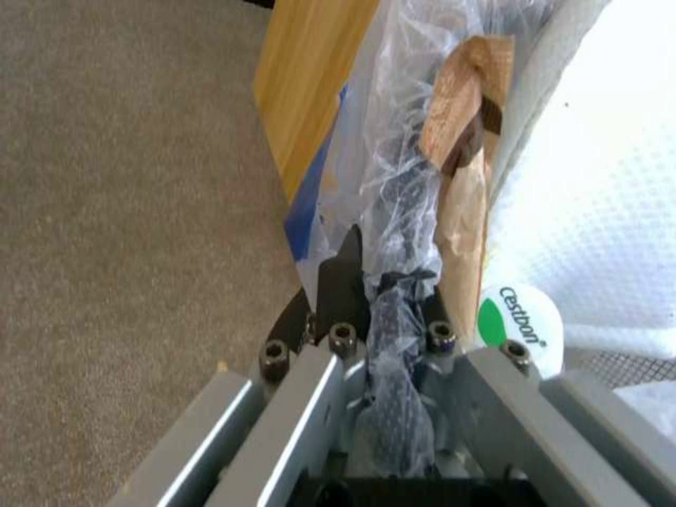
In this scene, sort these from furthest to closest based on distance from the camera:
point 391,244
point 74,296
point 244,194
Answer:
point 244,194 > point 74,296 > point 391,244

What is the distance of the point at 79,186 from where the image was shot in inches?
17.96

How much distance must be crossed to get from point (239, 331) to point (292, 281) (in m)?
0.110

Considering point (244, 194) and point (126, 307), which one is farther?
point (244, 194)

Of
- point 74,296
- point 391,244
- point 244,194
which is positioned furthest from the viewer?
point 244,194

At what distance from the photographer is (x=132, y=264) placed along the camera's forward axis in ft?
1.455

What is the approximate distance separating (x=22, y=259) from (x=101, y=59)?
0.312 m

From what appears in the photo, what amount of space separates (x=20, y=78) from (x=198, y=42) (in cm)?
31.3

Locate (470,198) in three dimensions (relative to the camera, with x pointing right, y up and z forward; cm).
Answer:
(4.6, 1.5, 11.7)

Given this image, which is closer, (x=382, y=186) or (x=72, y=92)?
(x=382, y=186)

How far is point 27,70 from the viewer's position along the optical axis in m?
0.496

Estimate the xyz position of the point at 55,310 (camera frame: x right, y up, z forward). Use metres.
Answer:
(-0.315, -0.045, 0.380)

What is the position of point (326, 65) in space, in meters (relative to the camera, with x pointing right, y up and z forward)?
(-0.015, 0.213, 0.508)

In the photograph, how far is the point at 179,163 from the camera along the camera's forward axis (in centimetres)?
55.0

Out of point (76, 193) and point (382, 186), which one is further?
point (76, 193)

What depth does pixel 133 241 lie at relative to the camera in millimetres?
457

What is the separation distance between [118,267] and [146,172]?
0.132 meters

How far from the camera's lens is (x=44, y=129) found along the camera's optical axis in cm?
46.8

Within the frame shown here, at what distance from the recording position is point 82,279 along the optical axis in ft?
1.335

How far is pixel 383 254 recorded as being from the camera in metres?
0.120

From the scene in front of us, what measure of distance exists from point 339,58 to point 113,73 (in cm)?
38.7

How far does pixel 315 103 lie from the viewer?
0.539 m

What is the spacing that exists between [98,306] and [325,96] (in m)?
0.367
